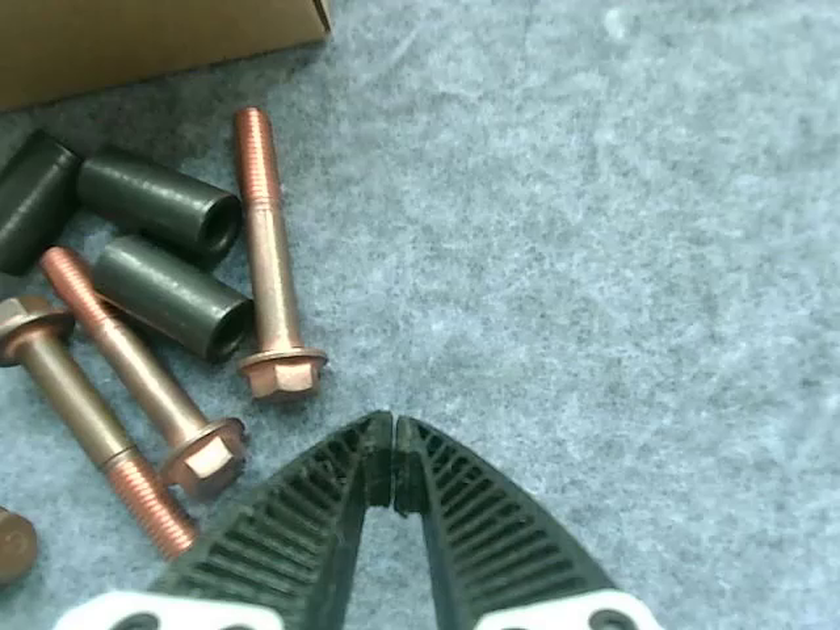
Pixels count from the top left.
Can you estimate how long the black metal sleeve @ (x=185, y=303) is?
3.6 centimetres.
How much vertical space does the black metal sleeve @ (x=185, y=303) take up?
1.7 centimetres.
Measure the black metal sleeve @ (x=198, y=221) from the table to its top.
1.5 centimetres.
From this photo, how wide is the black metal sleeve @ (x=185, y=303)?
1.6 centimetres.
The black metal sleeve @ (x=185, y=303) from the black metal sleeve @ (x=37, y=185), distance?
5.0 centimetres.
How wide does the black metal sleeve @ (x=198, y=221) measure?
1.6 centimetres.
